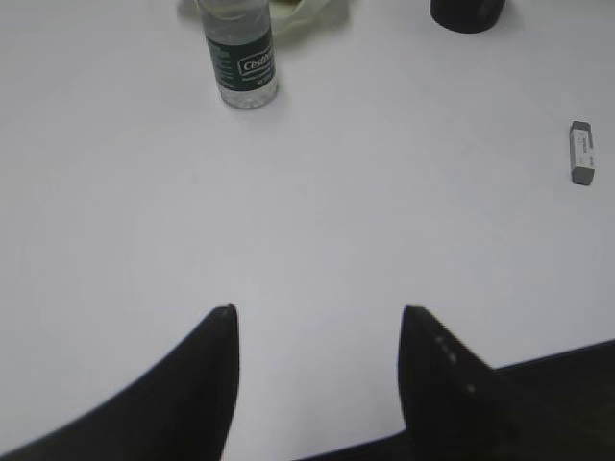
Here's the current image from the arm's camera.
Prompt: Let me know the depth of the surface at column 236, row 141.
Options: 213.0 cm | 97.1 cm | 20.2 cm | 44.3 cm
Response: 44.3 cm

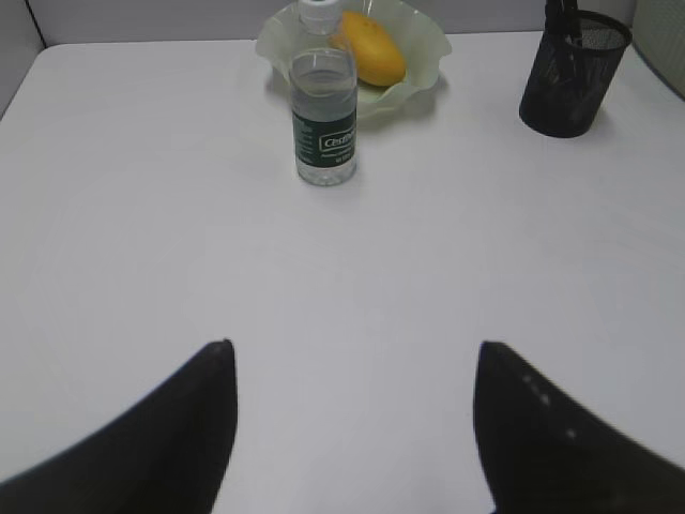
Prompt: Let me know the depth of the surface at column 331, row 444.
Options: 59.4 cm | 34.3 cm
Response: 34.3 cm

